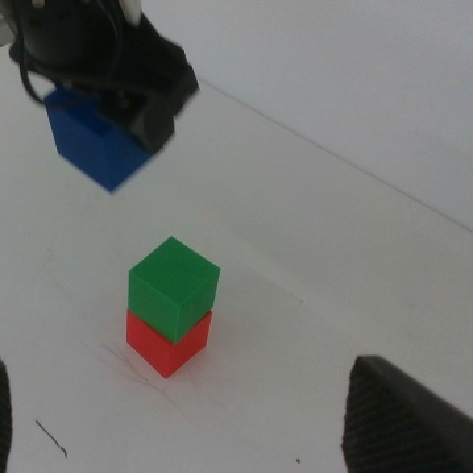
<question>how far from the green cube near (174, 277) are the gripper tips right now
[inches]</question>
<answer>Roughly 12.6 in</answer>
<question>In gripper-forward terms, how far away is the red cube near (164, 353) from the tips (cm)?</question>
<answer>Roughly 31.9 cm</answer>
